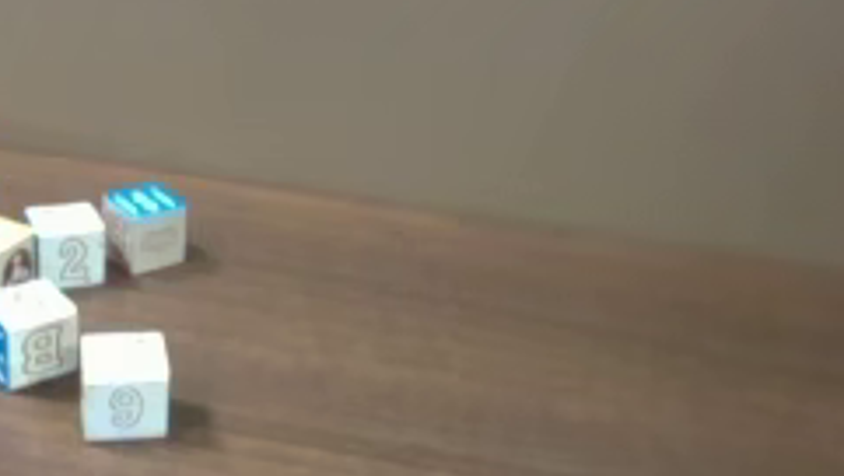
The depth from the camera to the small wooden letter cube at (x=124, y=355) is 417 millimeters.
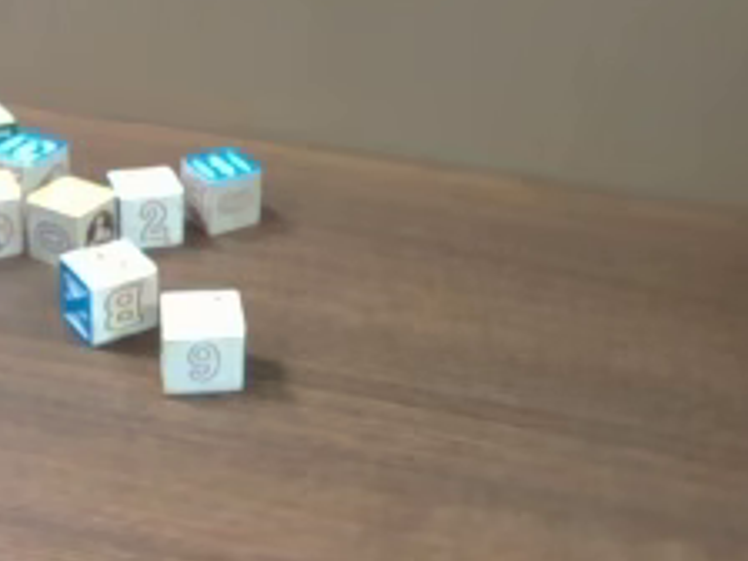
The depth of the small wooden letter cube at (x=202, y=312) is 417 millimeters.
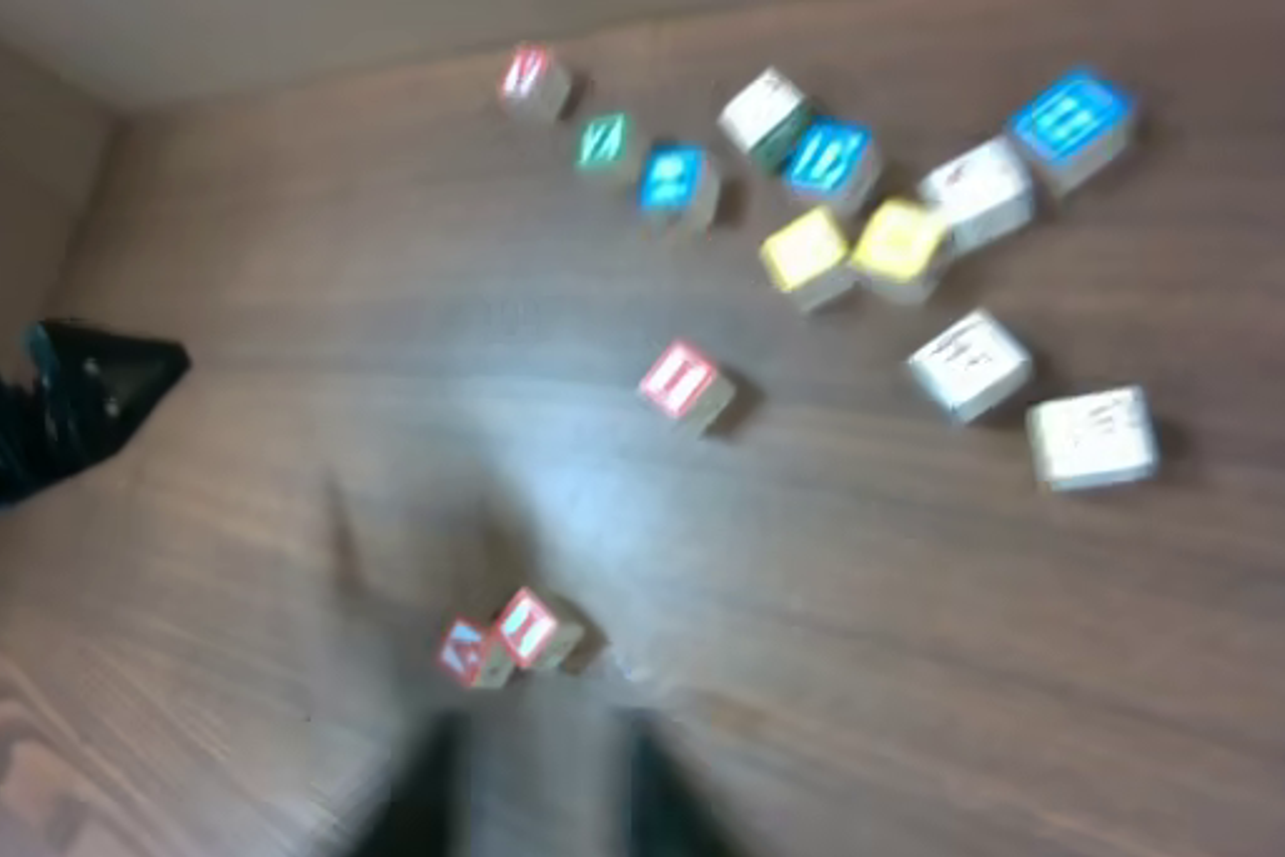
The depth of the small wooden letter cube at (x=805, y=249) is 376 millimeters.
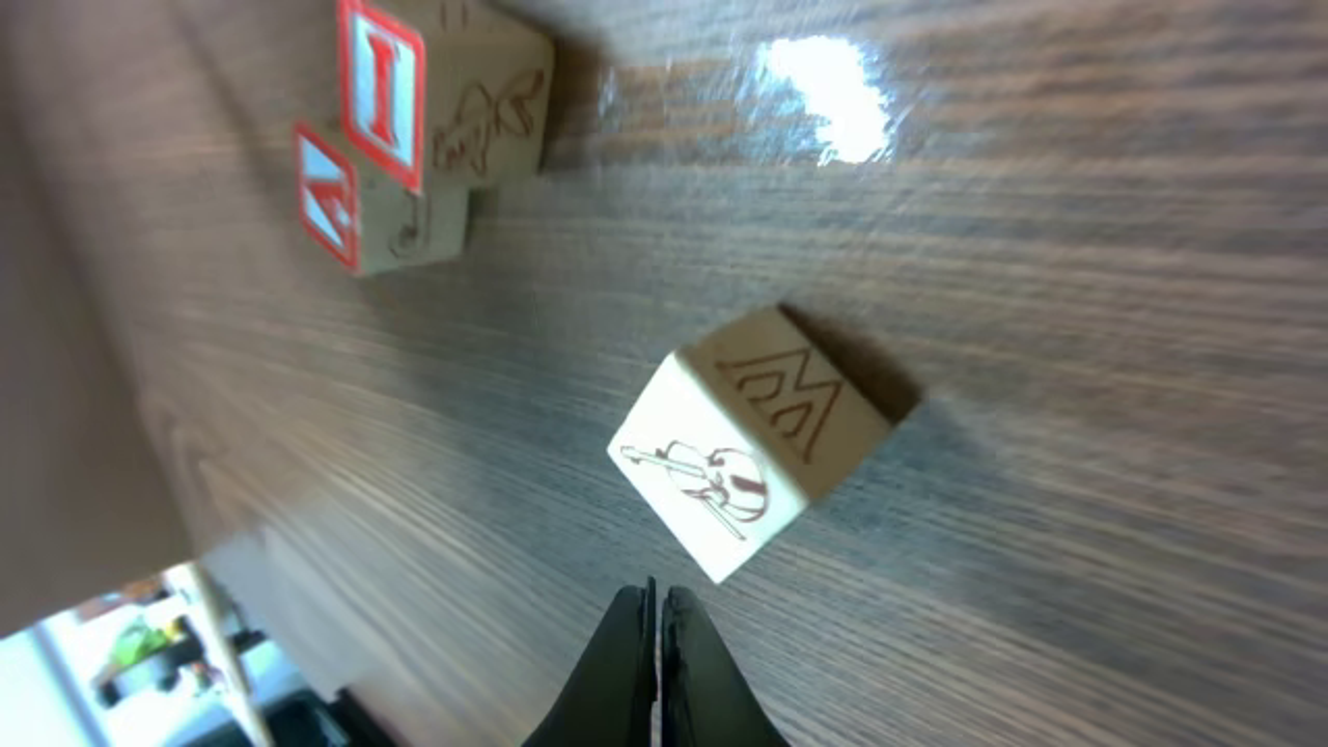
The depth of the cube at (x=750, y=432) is 99 millimeters.
